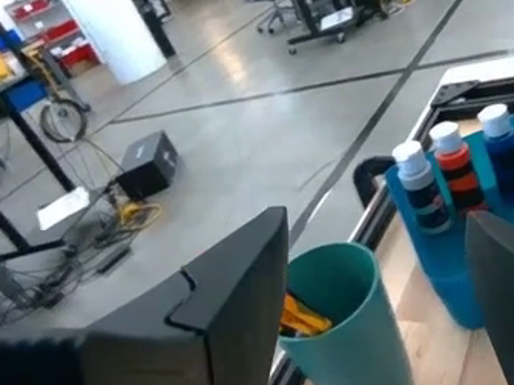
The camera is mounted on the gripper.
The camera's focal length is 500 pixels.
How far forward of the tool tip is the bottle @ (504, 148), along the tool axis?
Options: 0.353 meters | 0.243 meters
0.353 meters
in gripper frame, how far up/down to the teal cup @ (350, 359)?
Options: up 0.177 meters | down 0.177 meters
down 0.177 meters
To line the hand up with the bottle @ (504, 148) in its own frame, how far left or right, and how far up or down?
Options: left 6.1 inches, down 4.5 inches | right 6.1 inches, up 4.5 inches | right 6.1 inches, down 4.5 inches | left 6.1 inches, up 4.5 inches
right 6.1 inches, down 4.5 inches
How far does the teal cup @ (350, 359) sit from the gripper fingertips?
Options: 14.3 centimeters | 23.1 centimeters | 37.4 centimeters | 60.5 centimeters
23.1 centimeters
